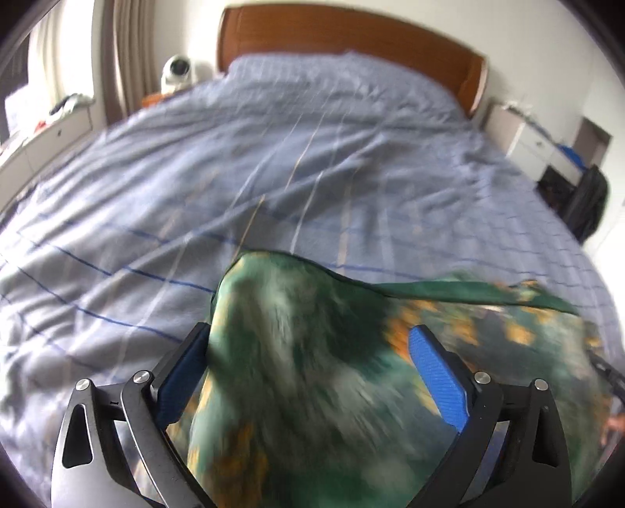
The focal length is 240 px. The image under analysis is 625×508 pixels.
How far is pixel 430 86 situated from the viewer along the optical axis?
3.048 ft

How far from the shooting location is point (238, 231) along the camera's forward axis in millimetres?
215

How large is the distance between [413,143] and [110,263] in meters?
0.64

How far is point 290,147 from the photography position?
0.36 m

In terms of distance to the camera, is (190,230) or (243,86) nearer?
(190,230)

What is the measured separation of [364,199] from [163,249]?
235 millimetres

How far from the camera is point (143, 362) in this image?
5.04 inches

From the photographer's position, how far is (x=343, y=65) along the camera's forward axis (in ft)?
3.04

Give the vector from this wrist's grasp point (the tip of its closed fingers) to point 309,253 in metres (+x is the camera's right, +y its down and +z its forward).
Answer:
(0.000, -0.042, 0.090)

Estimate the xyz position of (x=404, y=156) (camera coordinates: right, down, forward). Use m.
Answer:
(0.193, -0.213, 0.434)

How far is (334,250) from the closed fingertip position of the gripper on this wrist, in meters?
0.11

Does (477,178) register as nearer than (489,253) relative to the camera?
No

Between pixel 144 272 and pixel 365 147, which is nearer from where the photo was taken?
pixel 144 272

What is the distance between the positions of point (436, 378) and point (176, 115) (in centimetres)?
66.6

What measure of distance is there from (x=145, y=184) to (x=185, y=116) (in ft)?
1.09

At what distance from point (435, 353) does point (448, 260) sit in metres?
0.21

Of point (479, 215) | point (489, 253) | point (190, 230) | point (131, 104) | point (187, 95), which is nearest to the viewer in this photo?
point (190, 230)

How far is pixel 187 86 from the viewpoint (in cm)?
123.4

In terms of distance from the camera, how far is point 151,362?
5.11 inches

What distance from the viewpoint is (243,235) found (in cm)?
21.5

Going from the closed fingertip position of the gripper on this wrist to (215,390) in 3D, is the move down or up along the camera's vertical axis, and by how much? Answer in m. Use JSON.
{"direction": "down", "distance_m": 0.021}

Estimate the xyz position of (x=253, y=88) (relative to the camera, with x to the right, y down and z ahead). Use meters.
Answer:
(-0.212, -0.648, 0.717)

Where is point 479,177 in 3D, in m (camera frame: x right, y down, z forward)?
(0.422, -0.208, 0.463)

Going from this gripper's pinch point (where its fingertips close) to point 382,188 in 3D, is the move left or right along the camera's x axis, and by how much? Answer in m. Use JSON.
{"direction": "right", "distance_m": 0.102}

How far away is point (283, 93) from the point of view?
2.228 feet

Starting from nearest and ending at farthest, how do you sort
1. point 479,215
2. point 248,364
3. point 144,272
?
1. point 248,364
2. point 144,272
3. point 479,215

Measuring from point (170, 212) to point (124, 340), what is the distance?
139 millimetres
